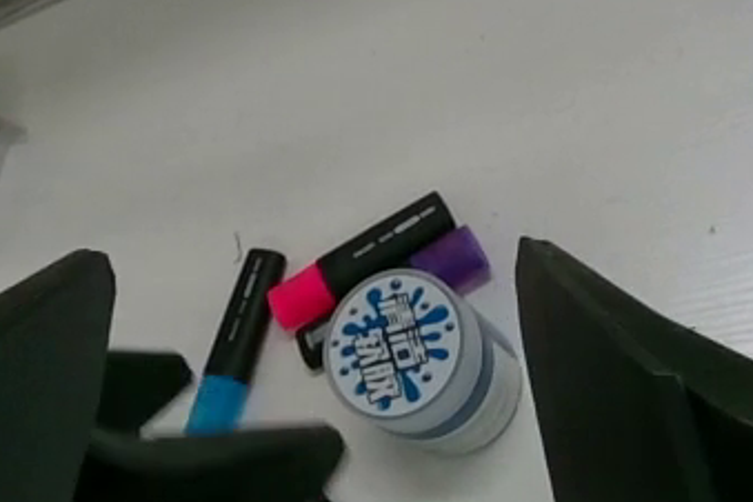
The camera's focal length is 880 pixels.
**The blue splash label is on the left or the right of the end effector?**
right

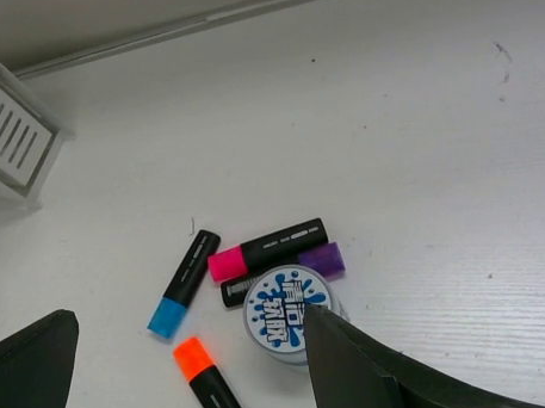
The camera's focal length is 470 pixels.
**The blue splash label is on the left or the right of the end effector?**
right

